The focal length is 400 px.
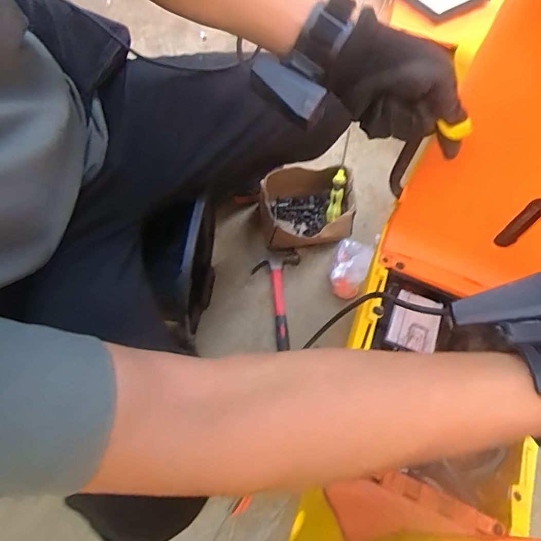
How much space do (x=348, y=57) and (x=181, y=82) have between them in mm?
237

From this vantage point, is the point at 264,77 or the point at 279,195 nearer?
the point at 264,77

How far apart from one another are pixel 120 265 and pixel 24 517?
0.546 metres

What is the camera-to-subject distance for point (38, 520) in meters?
0.674

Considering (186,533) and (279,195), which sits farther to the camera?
(279,195)

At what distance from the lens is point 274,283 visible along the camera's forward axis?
2.789 ft

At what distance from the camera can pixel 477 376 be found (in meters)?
0.213

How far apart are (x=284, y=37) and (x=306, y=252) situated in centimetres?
56.6

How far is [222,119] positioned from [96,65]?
0.496 ft

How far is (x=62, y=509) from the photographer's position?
2.299 feet

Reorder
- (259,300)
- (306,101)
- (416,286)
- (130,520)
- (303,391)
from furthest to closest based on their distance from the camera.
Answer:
(259,300) > (416,286) > (306,101) > (130,520) > (303,391)

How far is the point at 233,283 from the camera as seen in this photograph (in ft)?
2.815

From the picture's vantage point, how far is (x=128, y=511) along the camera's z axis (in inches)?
11.92

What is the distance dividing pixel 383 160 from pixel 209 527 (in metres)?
0.871

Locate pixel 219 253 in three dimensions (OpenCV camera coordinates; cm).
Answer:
(-11.1, -3.7, 86.2)

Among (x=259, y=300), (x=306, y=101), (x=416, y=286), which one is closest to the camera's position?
(x=306, y=101)

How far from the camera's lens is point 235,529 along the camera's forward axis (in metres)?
0.671

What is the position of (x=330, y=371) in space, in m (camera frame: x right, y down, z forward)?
(0.035, 0.059, 0.234)

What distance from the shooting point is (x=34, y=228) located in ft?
0.968

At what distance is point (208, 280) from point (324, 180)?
366 mm

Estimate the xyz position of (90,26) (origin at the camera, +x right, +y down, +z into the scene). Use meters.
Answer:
(-0.202, -0.273, 0.448)

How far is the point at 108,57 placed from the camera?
463 millimetres

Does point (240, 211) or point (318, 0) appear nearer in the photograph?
point (318, 0)
